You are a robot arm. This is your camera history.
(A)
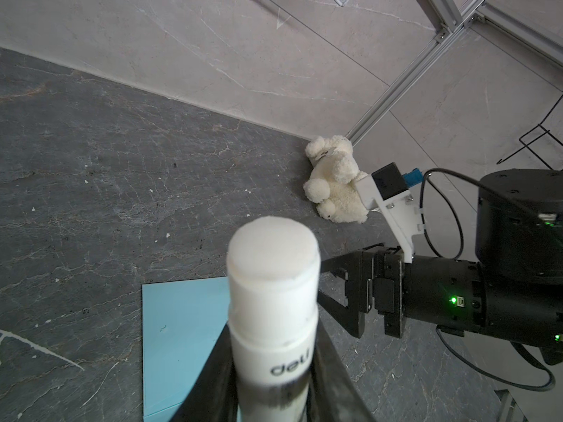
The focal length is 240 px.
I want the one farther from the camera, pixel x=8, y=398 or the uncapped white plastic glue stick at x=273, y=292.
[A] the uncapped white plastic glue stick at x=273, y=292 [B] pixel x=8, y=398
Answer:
B
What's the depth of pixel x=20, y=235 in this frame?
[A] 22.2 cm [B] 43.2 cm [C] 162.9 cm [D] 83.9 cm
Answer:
A
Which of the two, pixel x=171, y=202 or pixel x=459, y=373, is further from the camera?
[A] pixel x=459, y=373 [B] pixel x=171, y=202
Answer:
A
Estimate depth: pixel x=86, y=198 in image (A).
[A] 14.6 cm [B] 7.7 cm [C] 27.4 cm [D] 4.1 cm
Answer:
C
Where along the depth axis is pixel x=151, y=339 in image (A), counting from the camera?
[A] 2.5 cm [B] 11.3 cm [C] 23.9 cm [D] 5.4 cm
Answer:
C
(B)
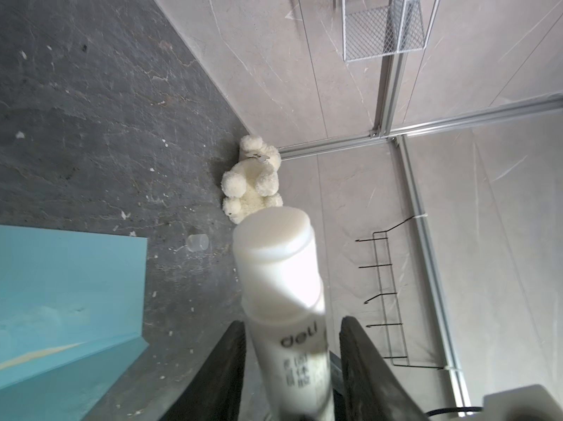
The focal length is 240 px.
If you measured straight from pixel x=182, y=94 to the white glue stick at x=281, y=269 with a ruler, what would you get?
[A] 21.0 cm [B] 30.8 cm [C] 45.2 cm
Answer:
C
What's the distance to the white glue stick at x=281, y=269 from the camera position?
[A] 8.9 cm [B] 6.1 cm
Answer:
B
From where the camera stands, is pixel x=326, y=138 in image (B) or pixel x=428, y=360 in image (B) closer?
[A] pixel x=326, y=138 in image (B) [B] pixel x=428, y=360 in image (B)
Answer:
B
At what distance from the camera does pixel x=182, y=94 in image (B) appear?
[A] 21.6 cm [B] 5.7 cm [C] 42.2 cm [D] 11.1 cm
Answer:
C
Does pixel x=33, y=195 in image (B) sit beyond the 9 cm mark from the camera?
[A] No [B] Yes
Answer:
B
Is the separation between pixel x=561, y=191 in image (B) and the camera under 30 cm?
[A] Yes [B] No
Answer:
B
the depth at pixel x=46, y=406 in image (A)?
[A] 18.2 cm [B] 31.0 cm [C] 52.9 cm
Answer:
A
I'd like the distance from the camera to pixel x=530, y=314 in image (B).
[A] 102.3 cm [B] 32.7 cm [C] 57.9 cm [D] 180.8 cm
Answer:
C
